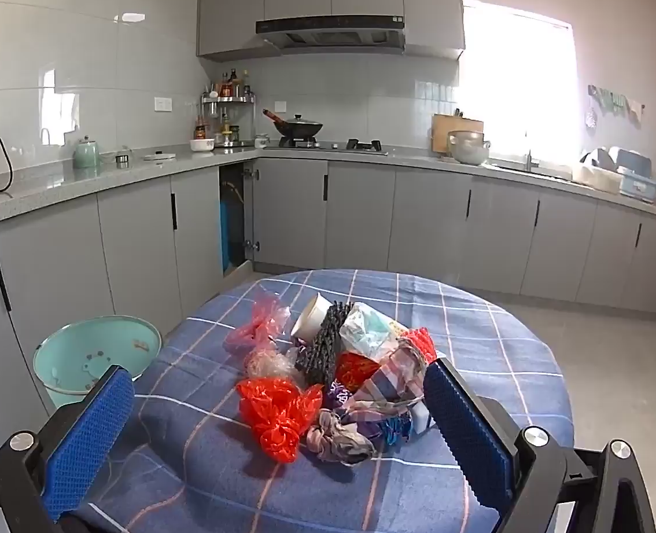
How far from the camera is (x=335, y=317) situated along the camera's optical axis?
0.43 metres

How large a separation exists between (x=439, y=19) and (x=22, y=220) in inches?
88.83

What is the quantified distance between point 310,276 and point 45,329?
75.8cm

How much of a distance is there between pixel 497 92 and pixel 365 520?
258.5 cm

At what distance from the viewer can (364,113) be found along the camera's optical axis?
2312mm

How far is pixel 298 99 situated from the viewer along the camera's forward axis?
2365mm

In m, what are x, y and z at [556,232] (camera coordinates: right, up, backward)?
(1.354, 0.188, -1.777)

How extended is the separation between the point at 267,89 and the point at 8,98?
1835 mm

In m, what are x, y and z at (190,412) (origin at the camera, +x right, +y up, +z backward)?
(-0.142, -0.157, -0.336)

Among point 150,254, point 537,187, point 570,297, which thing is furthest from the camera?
point 570,297

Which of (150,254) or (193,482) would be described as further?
(150,254)

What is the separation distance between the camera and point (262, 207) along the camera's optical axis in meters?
2.11

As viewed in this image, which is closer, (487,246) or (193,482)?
(193,482)

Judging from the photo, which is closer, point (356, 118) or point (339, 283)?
point (339, 283)

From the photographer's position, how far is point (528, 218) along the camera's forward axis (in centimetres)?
179.4

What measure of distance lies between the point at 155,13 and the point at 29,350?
1.97 metres

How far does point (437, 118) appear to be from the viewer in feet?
7.08

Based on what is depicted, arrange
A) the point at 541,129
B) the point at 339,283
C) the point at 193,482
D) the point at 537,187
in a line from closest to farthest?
the point at 193,482 → the point at 339,283 → the point at 537,187 → the point at 541,129

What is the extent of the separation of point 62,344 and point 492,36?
2814 millimetres

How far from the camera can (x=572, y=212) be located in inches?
67.37

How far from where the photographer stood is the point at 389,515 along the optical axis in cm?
24.1

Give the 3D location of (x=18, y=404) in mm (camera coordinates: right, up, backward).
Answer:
(-829, -391, -646)

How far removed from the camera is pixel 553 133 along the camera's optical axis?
2.06 metres
